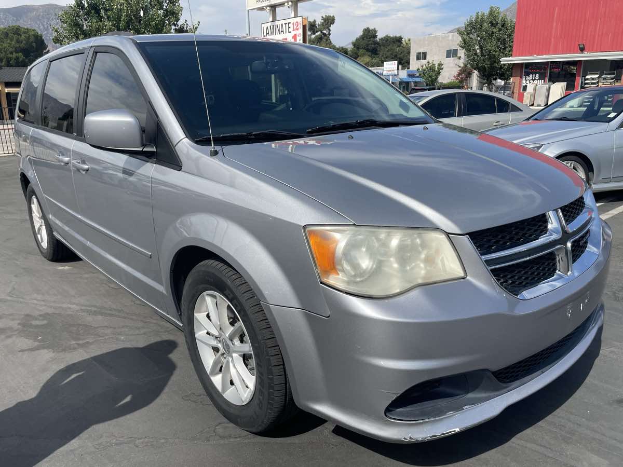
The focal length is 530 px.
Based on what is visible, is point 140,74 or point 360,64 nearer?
point 140,74

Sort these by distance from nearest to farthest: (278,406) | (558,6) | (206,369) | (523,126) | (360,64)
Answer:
(278,406), (206,369), (360,64), (523,126), (558,6)

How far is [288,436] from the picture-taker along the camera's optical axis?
2.41 metres

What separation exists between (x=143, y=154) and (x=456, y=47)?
245 ft

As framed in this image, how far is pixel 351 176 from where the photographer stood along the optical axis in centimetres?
215

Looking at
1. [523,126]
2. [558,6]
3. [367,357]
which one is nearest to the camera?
[367,357]

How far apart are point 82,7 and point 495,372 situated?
3956cm

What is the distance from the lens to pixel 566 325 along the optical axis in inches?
84.7

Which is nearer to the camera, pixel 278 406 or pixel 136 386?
pixel 278 406

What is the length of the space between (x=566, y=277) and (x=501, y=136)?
15.9ft

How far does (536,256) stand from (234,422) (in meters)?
1.48

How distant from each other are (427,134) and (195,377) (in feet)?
6.07

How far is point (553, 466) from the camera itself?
2172mm

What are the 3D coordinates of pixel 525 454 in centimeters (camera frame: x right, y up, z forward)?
(90, -93, 224)

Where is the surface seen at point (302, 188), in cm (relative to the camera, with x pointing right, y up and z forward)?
(-3, 17, 205)

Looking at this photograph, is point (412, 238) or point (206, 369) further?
point (206, 369)

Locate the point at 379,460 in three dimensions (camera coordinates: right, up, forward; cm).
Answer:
(29, -96, 225)

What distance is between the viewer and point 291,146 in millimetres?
2525

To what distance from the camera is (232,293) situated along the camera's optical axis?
2164 millimetres

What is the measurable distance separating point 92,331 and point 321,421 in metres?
1.85

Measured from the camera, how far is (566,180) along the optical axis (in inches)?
99.8

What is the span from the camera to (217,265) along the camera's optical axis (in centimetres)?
224

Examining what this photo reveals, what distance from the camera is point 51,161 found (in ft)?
13.1
